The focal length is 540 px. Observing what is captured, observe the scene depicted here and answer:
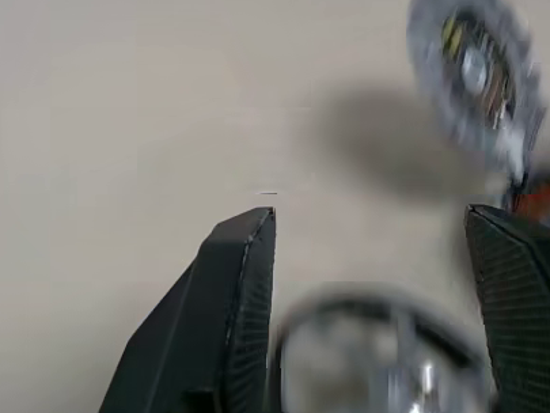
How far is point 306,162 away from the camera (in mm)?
237

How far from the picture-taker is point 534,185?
0.716 ft

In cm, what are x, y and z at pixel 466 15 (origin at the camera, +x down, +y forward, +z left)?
(-7.7, 20.5, -7.7)

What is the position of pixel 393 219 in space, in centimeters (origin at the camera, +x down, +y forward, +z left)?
(0.5, 21.7, -4.8)

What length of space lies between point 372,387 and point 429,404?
1.6cm

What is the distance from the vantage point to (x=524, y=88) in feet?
0.674

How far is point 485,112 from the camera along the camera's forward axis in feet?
0.659

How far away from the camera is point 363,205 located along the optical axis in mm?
221

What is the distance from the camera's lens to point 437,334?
0.165 meters

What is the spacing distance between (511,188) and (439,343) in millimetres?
86

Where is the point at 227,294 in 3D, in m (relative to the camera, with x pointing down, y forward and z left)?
(0.011, 0.072, 0.006)

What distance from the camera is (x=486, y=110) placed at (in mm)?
201

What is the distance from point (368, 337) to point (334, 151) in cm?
10.3

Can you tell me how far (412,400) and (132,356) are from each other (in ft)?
0.336

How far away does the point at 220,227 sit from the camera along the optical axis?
0.090m

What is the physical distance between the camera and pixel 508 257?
8.1 centimetres
